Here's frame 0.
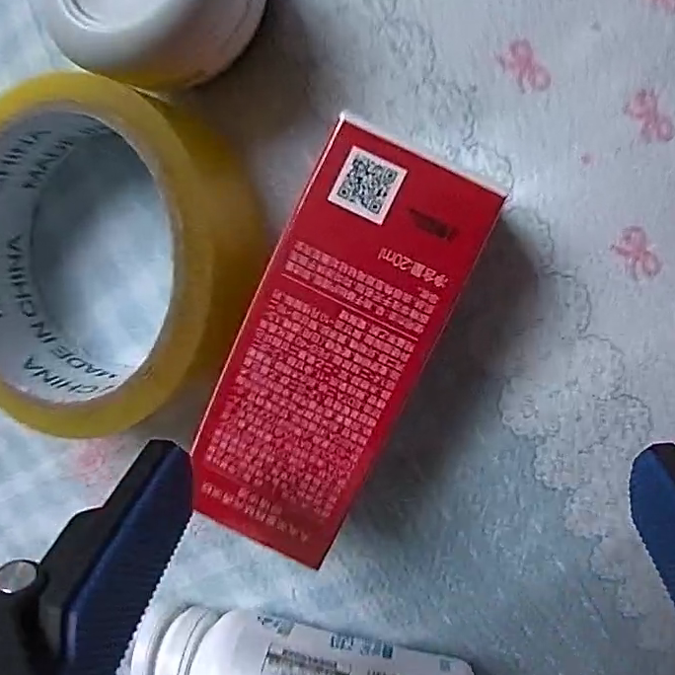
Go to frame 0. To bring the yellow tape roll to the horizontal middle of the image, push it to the right.
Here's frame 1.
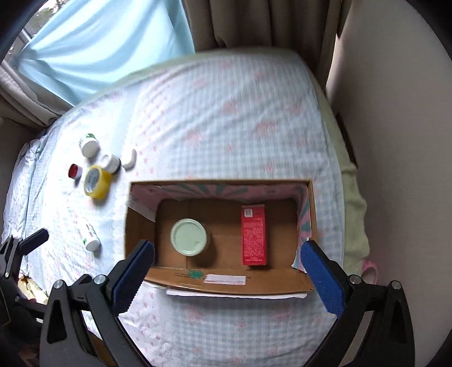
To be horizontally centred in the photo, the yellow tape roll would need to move right.
